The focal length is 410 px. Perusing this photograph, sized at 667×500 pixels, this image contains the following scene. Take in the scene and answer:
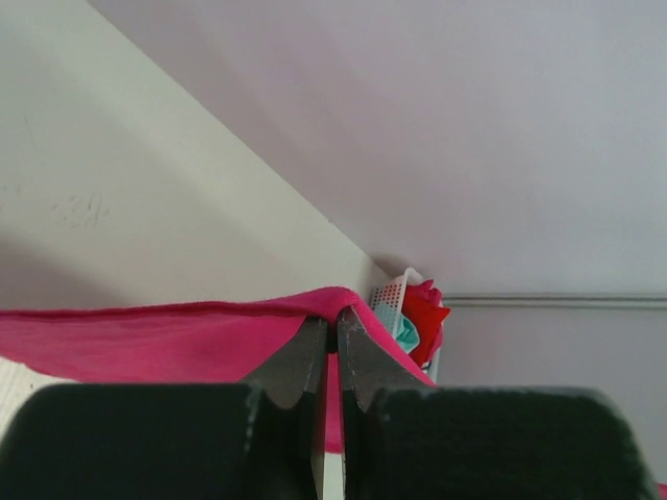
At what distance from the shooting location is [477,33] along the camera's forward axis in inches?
16.48

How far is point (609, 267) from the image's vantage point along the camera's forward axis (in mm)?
794

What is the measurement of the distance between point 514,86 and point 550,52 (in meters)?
0.054

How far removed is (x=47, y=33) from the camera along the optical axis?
0.447 meters

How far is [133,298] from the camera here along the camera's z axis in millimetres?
514

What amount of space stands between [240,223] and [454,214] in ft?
1.246

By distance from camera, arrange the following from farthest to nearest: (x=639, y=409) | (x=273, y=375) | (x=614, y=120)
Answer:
(x=639, y=409) > (x=614, y=120) > (x=273, y=375)

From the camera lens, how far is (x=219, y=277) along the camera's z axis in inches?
24.60

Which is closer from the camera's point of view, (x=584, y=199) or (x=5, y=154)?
(x=5, y=154)

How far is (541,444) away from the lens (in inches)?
1.19

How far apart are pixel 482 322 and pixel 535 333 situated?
0.429ft

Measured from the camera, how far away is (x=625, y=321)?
35.13 inches

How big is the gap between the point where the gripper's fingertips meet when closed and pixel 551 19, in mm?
402

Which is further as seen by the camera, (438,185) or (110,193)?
(438,185)

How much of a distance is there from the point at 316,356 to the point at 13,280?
1.498ft

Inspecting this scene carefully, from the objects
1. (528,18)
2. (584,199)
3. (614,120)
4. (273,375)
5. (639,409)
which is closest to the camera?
(273,375)

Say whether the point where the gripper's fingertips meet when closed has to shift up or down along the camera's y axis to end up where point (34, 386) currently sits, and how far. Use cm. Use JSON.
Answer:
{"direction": "down", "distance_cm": 11.9}

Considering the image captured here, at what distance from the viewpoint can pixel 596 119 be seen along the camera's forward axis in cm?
48.3

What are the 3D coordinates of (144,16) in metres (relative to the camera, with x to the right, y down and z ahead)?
(-0.232, -0.290, 0.488)

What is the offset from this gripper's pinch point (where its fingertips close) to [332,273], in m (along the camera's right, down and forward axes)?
(-0.005, 0.019, 0.723)

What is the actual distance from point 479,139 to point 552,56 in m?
0.145

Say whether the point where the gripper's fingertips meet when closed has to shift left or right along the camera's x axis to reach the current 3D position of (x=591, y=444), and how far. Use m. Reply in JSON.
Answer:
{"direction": "right", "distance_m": 0.021}

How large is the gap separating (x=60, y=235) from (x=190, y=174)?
0.641 feet

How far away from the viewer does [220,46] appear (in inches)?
19.97

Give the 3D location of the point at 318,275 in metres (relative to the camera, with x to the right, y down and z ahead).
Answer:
(-0.036, 0.038, 0.830)

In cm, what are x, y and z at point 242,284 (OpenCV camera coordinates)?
(-15.2, 4.6, 66.2)

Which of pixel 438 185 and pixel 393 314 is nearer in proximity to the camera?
pixel 438 185
